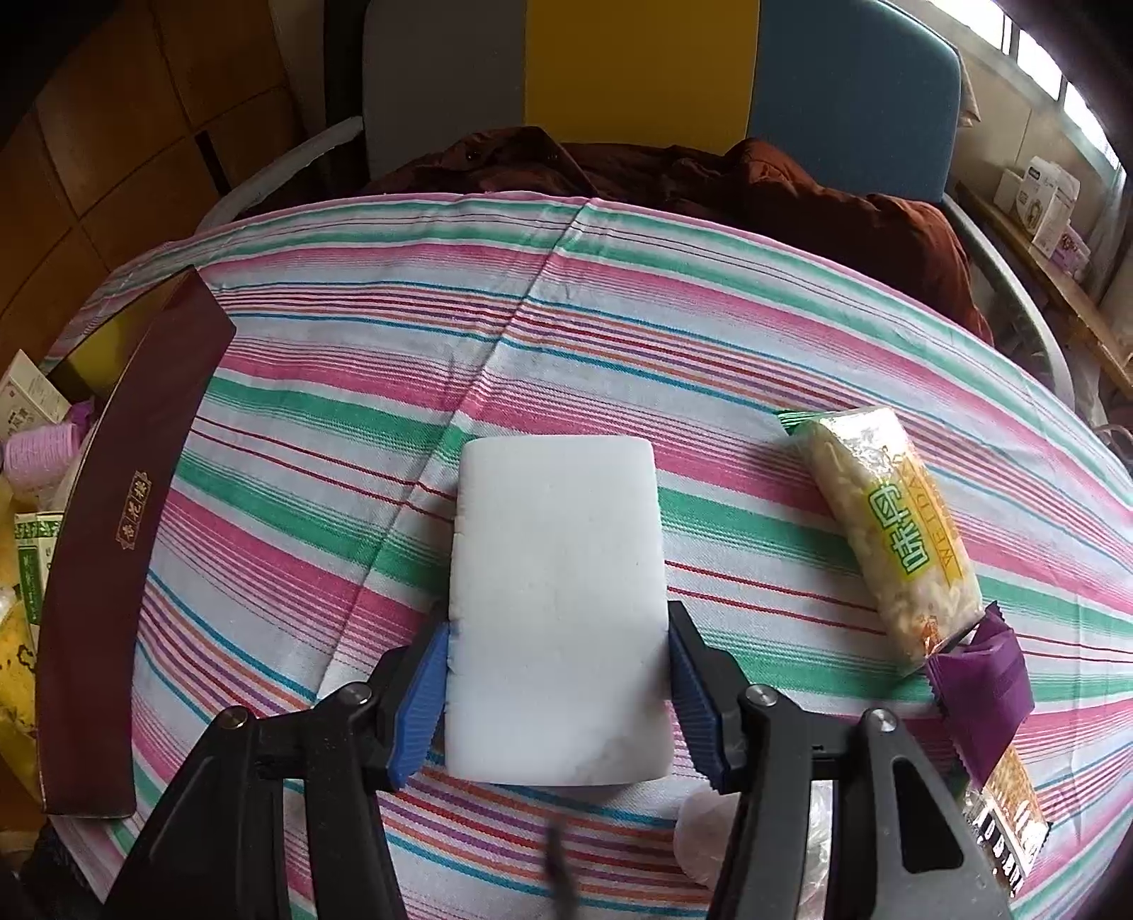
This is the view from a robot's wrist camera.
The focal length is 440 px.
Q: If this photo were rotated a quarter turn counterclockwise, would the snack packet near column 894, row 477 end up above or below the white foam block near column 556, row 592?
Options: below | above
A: above
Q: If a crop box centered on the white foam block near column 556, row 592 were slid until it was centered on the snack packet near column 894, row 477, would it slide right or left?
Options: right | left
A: right
